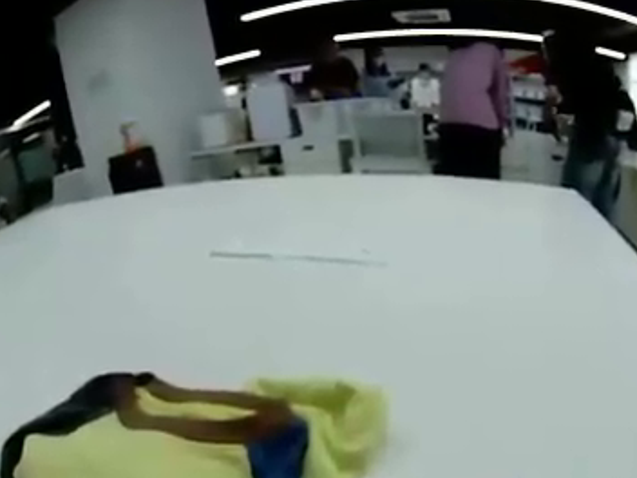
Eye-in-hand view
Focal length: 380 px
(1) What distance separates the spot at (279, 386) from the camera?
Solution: 273 mm
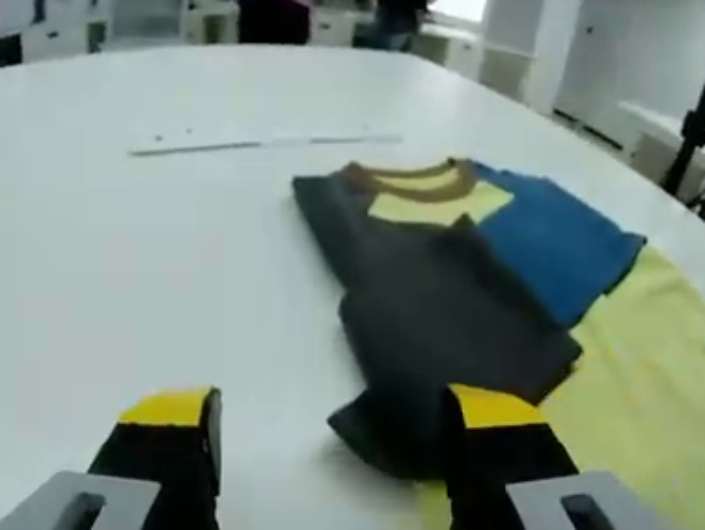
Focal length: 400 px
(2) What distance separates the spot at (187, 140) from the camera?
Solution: 346 mm
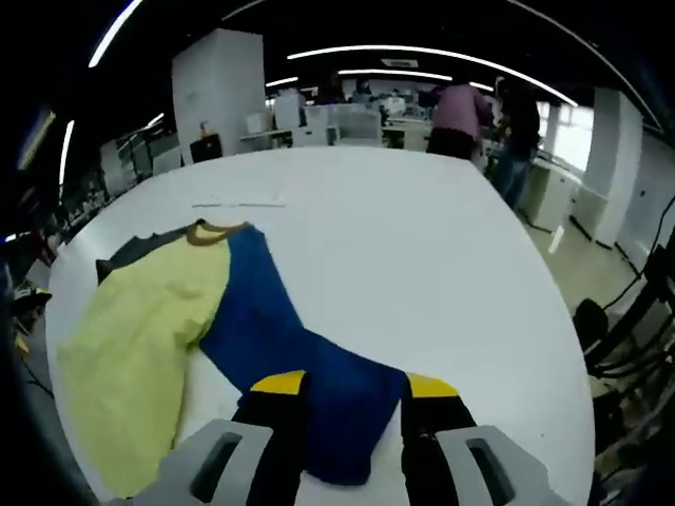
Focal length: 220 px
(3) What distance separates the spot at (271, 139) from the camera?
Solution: 2660 mm
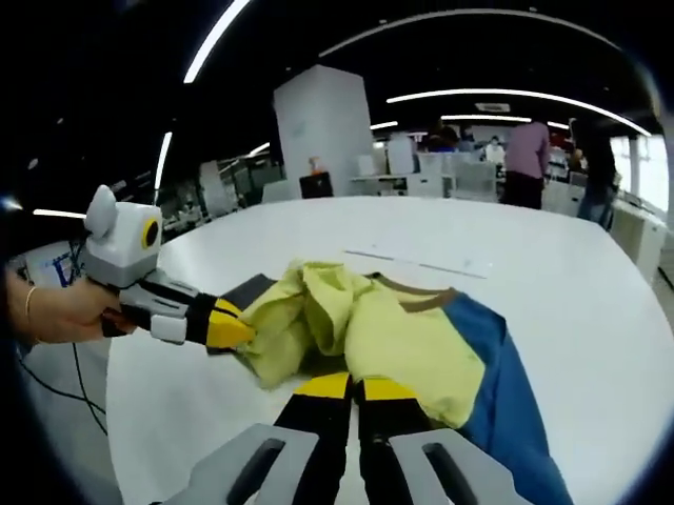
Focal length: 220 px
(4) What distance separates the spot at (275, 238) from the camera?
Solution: 655 mm
